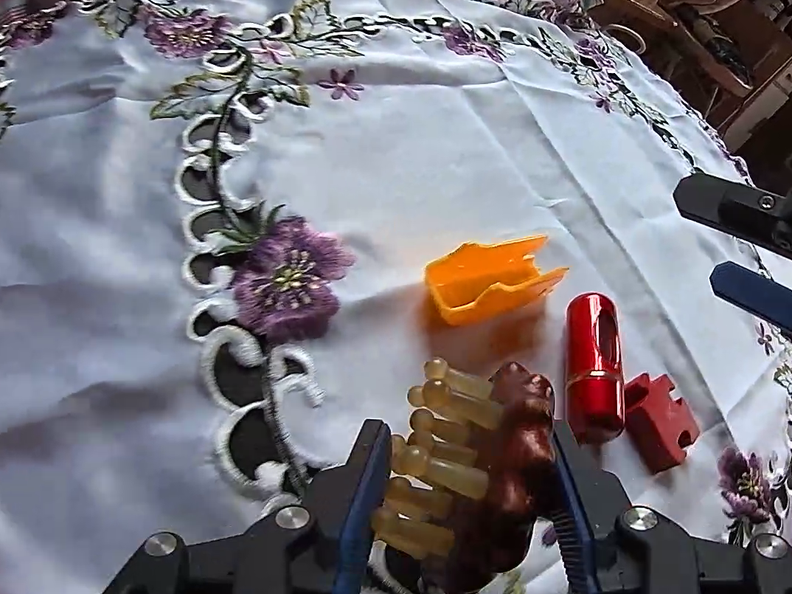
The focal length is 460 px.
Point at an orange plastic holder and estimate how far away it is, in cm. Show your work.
Position in the image: (494, 279)
Opposite edges: (486, 244), (505, 314)
Span in pixels = √((505 - 486)² + (314 - 244)²) = 73 px
Real span ≈ 3.1 cm
Depth = focal length · real span / span in pixels = 460 · 3.1 / 73 = 19.5 cm
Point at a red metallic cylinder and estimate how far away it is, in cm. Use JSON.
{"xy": [594, 367], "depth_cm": 18.8}
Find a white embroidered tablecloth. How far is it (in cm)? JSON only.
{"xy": [439, 150], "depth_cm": 24.9}
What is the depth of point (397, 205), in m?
0.214
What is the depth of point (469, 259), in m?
0.184
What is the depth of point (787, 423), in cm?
26.8
